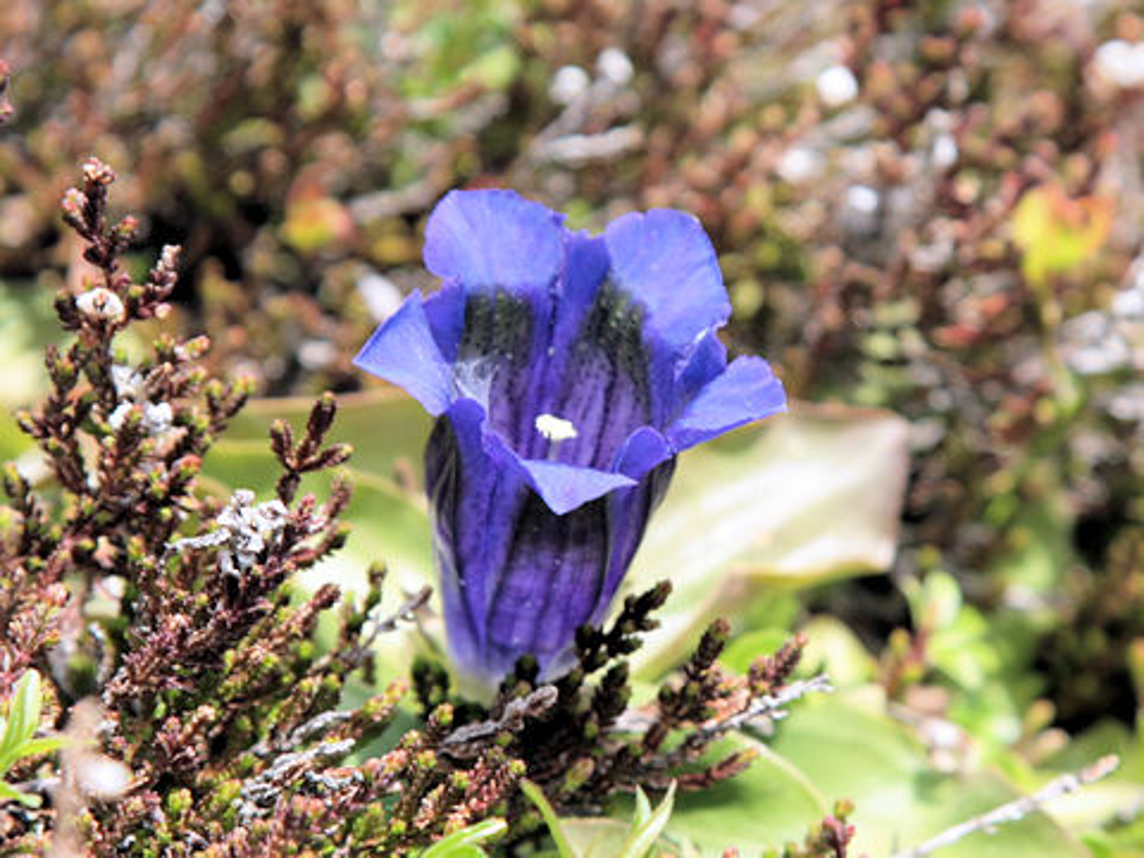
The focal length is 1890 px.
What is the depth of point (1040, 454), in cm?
31.4
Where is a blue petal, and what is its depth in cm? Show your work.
Location: (668, 272)
Edge pixels: (630, 215), (704, 332)
Apparent span = sqrt((704 - 630)^2 + (332 - 215)^2) = 138 px
Real span ≈ 1.5 cm
Distance = focal length * real span / apparent span = 1890 * 1.5 / 138 = 20.5 cm
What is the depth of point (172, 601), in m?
0.183
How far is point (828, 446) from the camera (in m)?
0.266
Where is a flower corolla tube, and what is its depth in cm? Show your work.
Location: (556, 406)
Edge pixels: (494, 682), (608, 225)
Apparent span = sqrt((608 - 494)^2 + (682 - 225)^2) = 471 px
Real span ≈ 5.0 cm
Distance = focal length * real span / apparent span = 1890 * 5.0 / 471 = 20.1 cm
